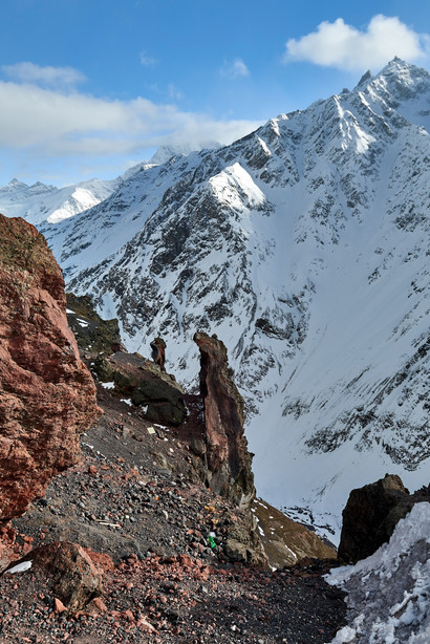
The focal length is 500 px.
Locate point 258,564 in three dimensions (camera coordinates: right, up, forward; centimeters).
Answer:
(160, -900, 1763)

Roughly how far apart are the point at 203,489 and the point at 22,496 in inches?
405

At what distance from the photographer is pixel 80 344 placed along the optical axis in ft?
111

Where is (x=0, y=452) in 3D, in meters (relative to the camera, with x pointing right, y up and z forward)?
(-4.87, -3.02, 11.21)

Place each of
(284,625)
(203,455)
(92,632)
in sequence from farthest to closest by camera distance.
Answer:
(203,455)
(284,625)
(92,632)

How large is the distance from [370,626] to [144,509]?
8095 millimetres

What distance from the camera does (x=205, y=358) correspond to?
30.9m

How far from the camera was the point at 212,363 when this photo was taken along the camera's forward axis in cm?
3080

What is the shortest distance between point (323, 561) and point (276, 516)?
4853cm

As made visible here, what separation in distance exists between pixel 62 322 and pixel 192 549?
9.45m

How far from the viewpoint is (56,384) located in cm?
1209

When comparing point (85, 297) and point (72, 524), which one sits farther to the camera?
point (85, 297)

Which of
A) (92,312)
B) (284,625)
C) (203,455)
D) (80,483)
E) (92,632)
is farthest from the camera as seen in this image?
(92,312)

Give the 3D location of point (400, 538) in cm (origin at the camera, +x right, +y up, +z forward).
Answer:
(607, -716, 1572)

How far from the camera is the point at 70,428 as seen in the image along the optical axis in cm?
1262

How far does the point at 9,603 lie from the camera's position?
9.74 meters

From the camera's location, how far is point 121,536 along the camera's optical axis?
1477 cm

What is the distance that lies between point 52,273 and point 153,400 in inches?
611

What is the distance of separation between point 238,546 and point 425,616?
7759 millimetres

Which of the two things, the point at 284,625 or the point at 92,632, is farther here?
the point at 284,625

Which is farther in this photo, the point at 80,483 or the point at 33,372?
the point at 80,483

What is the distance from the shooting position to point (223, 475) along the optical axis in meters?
27.4

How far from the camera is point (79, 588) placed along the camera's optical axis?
10679 millimetres
